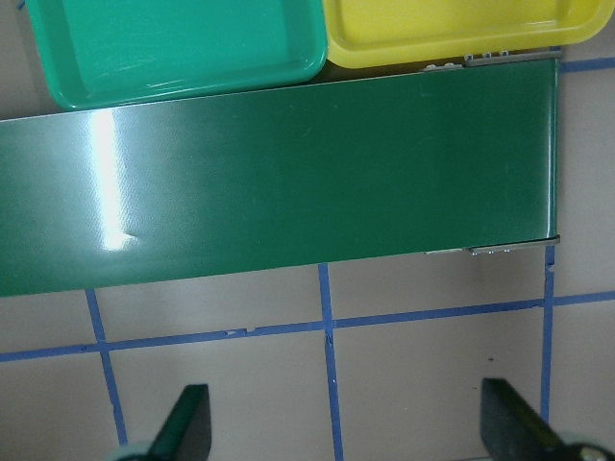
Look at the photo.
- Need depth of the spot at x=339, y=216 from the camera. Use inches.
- Maybe 15.0 inches.
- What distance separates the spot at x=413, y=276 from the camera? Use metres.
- Its depth is about 0.470 metres.
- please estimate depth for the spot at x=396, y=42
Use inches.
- I'd say 15.7 inches.
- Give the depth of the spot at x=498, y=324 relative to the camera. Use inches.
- 19.1 inches from the camera.
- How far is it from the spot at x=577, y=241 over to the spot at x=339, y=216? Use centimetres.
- That's roughly 26.6 centimetres.
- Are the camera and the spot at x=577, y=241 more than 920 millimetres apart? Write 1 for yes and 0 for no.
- 0
